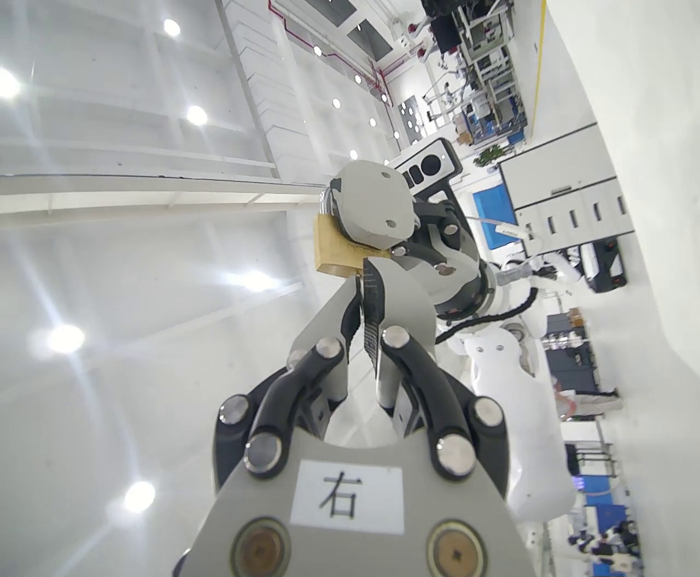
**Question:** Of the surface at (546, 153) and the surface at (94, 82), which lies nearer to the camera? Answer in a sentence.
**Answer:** Of the two, the surface at (546, 153) and the surface at (94, 82), the one nearest the camera is the surface at (546, 153).

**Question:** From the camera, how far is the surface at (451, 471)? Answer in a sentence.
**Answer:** From the lens, the surface at (451, 471) is about 0.06 meters away.

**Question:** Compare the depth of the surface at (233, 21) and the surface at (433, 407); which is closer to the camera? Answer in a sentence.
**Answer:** Checking the surface at (233, 21) against the surface at (433, 407), the one with less depth is the surface at (433, 407).

